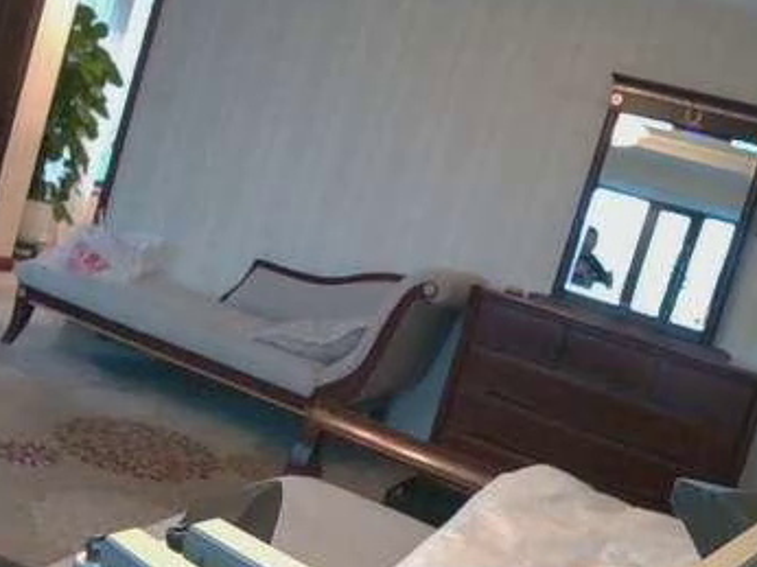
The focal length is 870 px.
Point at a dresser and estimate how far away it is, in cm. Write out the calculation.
Location: (613, 403)
Edges: (453, 368), (746, 448)
Size in pixels = √((746 - 453)² + (448 - 368)²) = 304 px
Real size ≈ 148.8 cm
Depth = focal length × real size / size in pixels = 870 × 148.8 / 304 = 425.8 cm
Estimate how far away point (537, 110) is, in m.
4.981
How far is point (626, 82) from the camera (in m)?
4.824
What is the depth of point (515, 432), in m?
4.425
